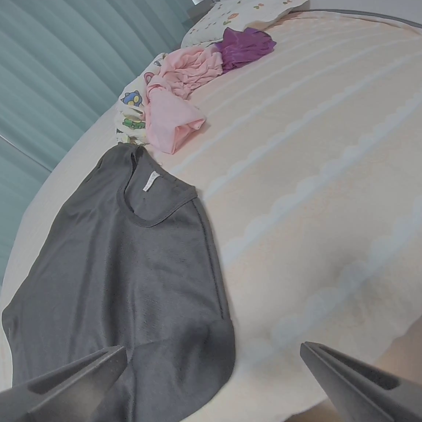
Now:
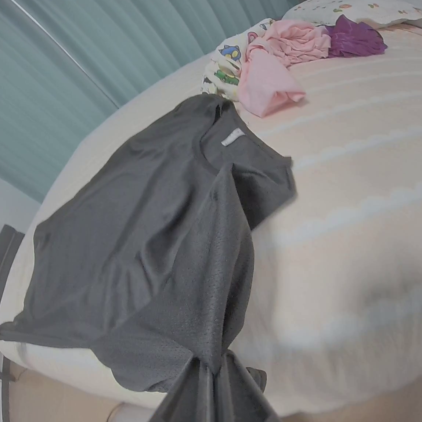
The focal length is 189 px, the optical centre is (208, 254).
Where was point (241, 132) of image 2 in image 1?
[156, 174]
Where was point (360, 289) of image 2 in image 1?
[294, 289]
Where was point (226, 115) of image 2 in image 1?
[141, 160]
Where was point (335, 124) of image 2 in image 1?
[237, 138]
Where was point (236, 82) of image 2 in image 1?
[144, 125]
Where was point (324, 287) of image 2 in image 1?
[260, 299]
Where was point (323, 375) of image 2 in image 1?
[290, 377]
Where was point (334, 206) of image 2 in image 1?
[250, 219]
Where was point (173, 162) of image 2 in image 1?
[105, 221]
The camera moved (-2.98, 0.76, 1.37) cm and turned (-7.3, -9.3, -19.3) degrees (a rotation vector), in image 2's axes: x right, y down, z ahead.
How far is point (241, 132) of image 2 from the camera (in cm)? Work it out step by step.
In image 1: (156, 174)
Lens distortion: too large to triangulate
Estimated depth ≈ 22.0 cm
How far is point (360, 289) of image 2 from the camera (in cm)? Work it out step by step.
In image 1: (294, 289)
Lens distortion: too large to triangulate
Estimated depth ≈ 10.3 cm
